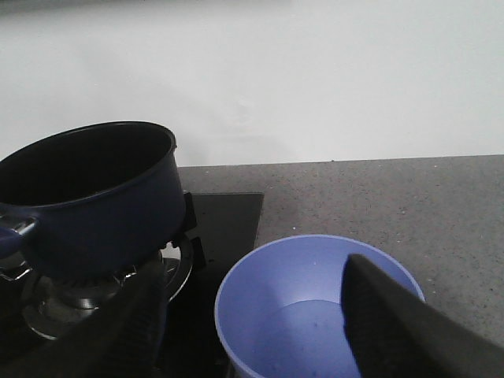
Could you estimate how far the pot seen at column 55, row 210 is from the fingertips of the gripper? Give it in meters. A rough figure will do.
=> 0.24 m
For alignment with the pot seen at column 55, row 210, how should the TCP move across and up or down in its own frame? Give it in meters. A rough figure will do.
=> 0.15 m left, 0.05 m down
